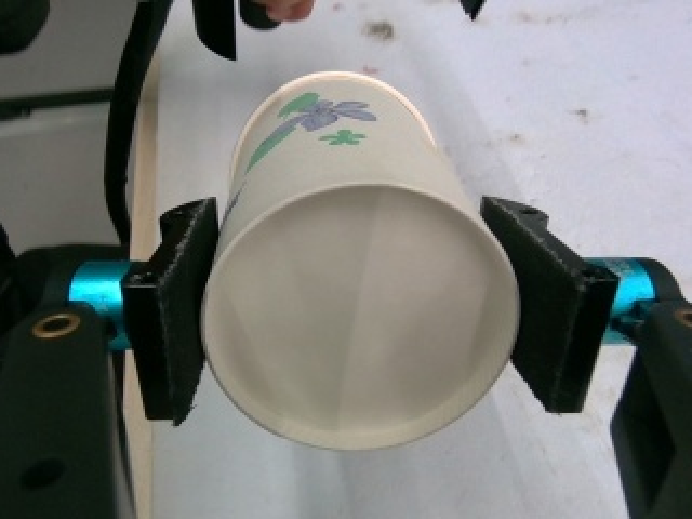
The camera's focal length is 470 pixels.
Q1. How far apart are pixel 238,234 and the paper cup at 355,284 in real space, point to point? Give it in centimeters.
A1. around 2.1 cm

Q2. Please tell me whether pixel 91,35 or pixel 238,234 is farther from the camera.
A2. pixel 91,35

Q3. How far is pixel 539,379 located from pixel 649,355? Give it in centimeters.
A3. around 2.1 cm

